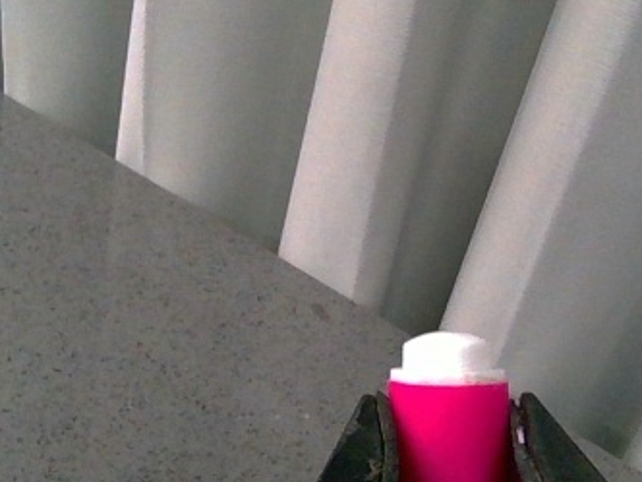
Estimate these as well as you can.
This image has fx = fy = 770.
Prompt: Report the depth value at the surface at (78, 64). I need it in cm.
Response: approximately 57.9 centimeters

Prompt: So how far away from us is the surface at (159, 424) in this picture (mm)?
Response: approximately 352 millimeters

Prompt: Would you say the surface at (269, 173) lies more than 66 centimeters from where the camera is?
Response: no

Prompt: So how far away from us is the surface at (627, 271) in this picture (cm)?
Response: approximately 39.2 centimeters

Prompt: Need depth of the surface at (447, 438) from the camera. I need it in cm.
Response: approximately 8.6 centimeters

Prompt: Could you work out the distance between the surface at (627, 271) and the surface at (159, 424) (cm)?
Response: approximately 24.5 centimeters

